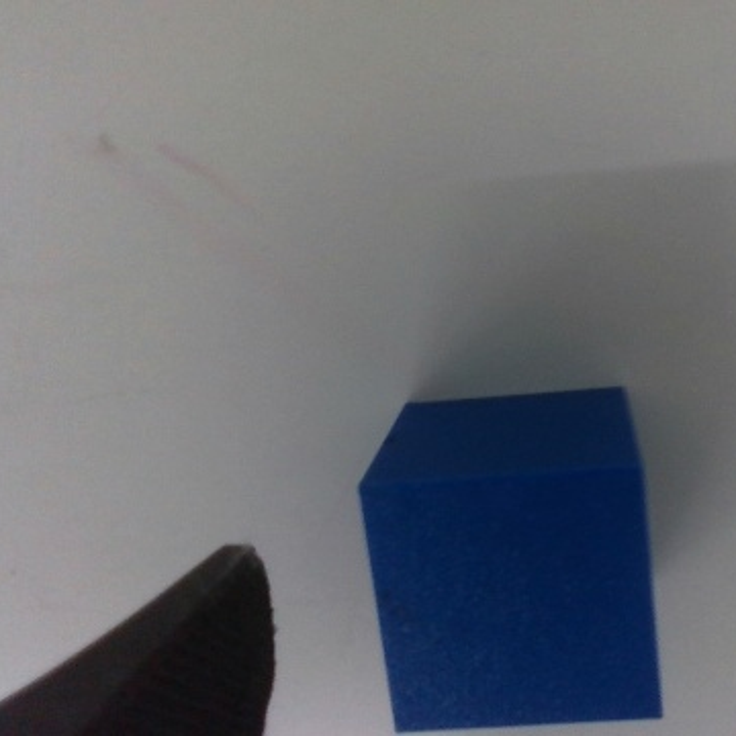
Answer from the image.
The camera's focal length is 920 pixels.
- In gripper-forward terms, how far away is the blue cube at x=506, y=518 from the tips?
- About 4.0cm, forward only.
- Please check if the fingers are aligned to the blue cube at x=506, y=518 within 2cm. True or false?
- true
